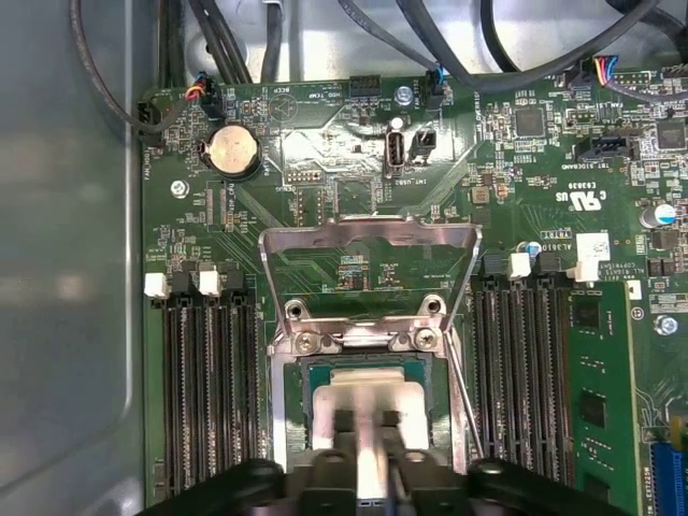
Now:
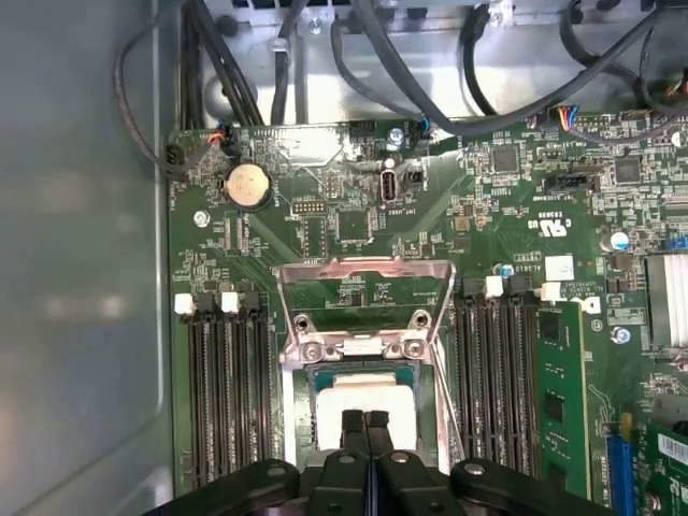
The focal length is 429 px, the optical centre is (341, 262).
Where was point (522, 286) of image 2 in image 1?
[553, 265]
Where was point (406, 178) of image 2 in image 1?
[416, 142]
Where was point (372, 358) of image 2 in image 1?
[376, 350]
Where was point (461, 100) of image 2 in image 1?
[477, 58]
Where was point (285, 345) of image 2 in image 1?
[275, 335]
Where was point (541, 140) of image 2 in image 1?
[570, 100]
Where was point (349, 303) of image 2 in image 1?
[350, 287]
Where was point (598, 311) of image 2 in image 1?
[638, 297]
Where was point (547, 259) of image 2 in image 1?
[579, 237]
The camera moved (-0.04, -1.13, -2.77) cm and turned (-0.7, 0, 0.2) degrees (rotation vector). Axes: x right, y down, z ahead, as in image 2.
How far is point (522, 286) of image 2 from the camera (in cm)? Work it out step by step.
In image 1: (553, 265)
Lens distortion: small
Without the rotation = (553, 265) rotated by (0.7, 0, -0.2) degrees = (553, 259)
Parallax in x = 553 - 522 = 31 px
Pixels from centre = 553 - 341 = 212 px
Depth = (focal length * move right - pixels from centre * move ahead) / parallax = (429 * (-0.04) - 212 * (-2.77)) / 31 = (-17.16 - (-587.24)) / 31 = 570.08 / 31 = 18.4 cm
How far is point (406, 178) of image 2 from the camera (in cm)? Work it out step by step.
In image 1: (416, 142)
Lens distortion: small
Without the rotation = (416, 142) rotated by (0.7, 0, -0.2) degrees = (416, 136)
Parallax in y = 136 - 178 = -42 px
Pixels from centre = 136 - 262 = -126 px
Depth = (focal length * move down - pixels from centre * move ahead) / parallax = (429 * (-1.13) - (-126) * (-2.77)) / (-42) = (-484.77 - 349.02) / (-42) = -833.79 / (-42) = 19.9 cm
